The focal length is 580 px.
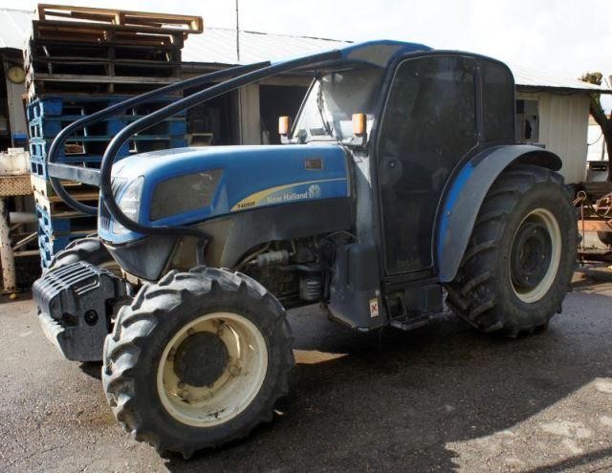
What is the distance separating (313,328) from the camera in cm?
511

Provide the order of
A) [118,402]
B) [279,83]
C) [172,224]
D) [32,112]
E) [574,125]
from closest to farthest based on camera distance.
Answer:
[118,402]
[172,224]
[32,112]
[279,83]
[574,125]

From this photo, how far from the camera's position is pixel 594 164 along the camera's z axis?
1756 centimetres

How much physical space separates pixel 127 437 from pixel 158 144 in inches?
145

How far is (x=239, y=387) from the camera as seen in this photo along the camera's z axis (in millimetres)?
3195

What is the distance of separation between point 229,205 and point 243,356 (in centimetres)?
88

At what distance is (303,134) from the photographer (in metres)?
4.41

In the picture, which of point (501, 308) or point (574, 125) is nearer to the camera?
point (501, 308)

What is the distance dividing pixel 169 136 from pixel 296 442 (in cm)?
389

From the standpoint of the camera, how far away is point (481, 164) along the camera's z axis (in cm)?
420

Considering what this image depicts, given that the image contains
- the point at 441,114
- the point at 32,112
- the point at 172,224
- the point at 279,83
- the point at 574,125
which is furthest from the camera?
the point at 574,125

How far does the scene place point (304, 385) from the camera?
12.7 ft

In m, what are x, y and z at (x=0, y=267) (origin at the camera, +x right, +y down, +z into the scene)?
(-3.84, 0.38, 7.29)

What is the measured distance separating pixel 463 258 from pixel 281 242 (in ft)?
4.57

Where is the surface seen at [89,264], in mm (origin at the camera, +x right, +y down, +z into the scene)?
(-1465, 188, 3926)

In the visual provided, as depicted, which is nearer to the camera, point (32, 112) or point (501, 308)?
point (501, 308)

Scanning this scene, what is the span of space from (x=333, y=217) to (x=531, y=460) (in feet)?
5.98

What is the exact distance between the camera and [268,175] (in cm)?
356

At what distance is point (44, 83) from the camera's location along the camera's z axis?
18.4 feet

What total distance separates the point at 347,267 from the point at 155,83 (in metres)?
3.51

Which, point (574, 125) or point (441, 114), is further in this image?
point (574, 125)

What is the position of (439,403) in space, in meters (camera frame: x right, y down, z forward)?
(0.82, 1.03, 3.56)

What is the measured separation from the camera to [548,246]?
4715 millimetres
